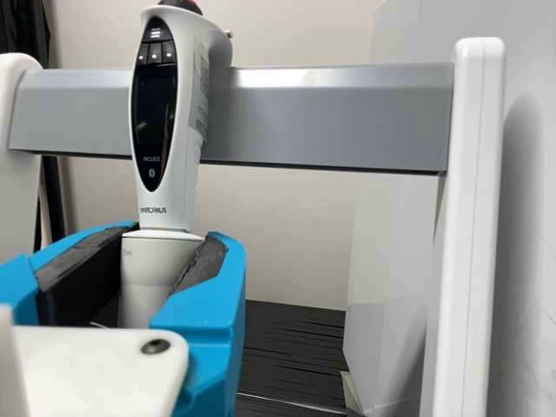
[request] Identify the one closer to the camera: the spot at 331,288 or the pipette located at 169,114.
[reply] The nearer one is the pipette located at 169,114.
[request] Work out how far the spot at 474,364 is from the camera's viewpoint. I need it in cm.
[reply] 15.7 centimetres or so.
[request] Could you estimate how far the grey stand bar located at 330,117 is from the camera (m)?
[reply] I'd say 0.184 metres.
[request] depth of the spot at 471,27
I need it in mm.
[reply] Maybe 232 millimetres.
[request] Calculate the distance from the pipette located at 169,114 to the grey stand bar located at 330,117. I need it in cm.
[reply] It comes to 8.7 centimetres.
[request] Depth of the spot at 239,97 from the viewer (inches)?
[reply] Roughly 7.7 inches from the viewpoint.
